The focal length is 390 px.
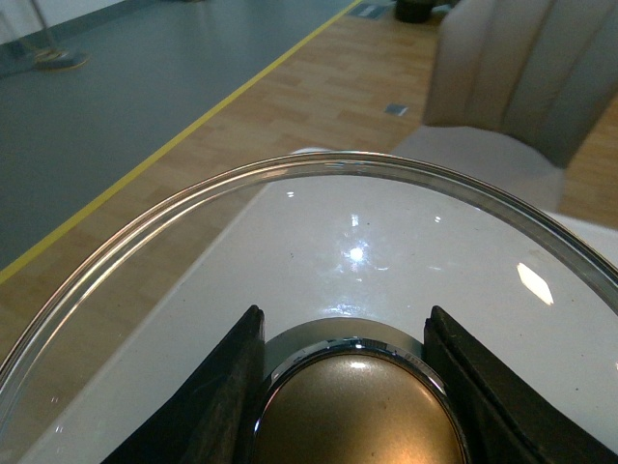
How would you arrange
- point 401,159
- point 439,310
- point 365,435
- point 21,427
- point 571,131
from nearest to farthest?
1. point 365,435
2. point 439,310
3. point 21,427
4. point 401,159
5. point 571,131

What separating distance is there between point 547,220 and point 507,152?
115.7cm

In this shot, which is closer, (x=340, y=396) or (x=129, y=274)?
(x=340, y=396)

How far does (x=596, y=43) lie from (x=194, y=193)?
1.183 metres

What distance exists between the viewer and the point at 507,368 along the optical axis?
0.074 meters

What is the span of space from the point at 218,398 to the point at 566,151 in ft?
4.186

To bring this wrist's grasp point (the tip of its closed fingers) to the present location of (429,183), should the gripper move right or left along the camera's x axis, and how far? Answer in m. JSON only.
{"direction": "right", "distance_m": 0.044}

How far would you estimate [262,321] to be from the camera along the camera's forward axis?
9.0cm

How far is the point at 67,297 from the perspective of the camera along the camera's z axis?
5.51 inches

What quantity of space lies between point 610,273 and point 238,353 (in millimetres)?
141

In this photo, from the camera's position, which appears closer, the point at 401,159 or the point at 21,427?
the point at 21,427

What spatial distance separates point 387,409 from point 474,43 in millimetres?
1257

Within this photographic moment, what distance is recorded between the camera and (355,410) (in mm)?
73

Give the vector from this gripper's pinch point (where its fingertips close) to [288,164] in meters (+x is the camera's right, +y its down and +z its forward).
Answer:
(-0.018, -0.054, 0.071)

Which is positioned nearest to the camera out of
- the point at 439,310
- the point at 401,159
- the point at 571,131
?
the point at 439,310

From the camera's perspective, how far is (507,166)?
1110 millimetres

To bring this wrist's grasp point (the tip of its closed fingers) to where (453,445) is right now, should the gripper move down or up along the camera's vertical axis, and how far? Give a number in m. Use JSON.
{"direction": "down", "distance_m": 0.018}

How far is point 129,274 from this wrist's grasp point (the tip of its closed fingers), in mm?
94

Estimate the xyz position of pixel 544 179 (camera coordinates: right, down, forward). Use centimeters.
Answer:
(65.6, -16.3, 106.5)

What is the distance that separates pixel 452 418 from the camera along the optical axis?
0.075 m

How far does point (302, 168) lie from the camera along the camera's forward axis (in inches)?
6.77

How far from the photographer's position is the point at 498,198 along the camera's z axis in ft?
0.529

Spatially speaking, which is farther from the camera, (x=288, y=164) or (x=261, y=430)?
(x=288, y=164)

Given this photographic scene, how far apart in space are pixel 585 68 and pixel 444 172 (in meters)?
1.107

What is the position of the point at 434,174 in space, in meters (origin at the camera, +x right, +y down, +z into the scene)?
(0.055, -0.028, 0.169)

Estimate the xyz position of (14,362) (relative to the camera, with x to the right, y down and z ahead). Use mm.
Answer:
(-100, 42, 129)

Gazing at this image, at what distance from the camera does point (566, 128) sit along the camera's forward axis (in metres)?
1.052
